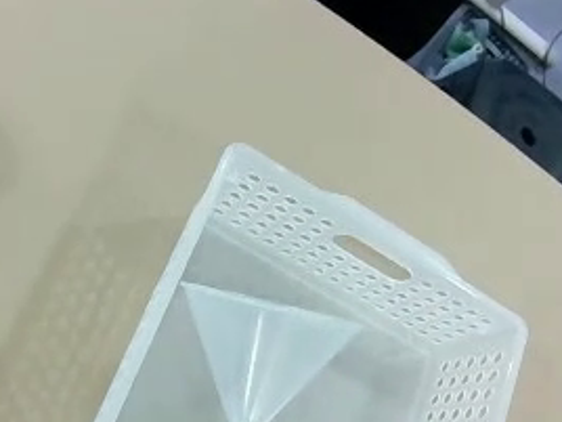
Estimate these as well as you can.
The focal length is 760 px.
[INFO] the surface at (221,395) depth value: 0.422 meters
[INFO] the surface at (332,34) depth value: 0.546 meters
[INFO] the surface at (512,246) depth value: 0.562 meters
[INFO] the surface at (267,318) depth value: 0.442 meters
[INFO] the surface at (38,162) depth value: 0.417 meters
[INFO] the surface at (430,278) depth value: 0.429 meters
